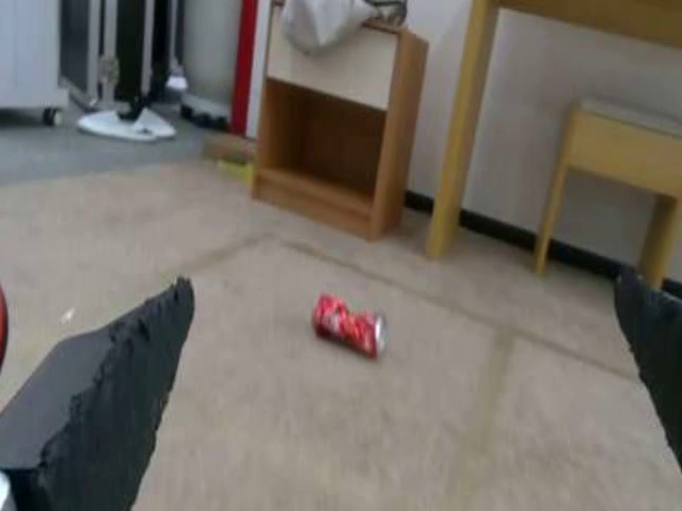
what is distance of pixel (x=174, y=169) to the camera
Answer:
1706 millimetres.
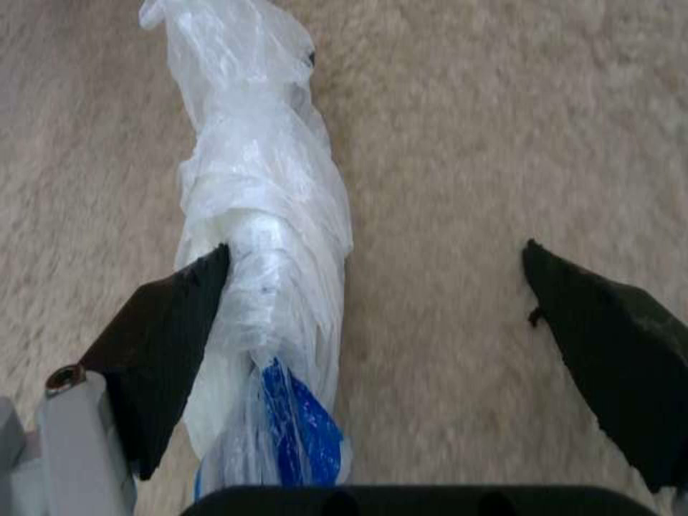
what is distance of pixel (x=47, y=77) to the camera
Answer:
204 millimetres.
